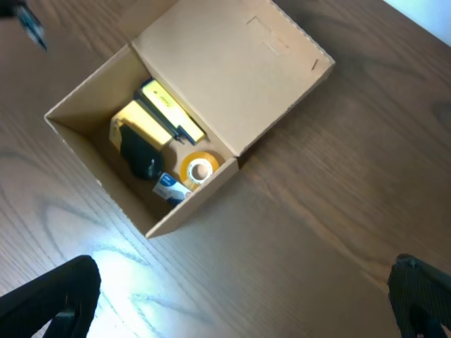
Is the yellow highlighter at (155, 93) less than 30 inches away from the gripper tips or not?
=> Yep
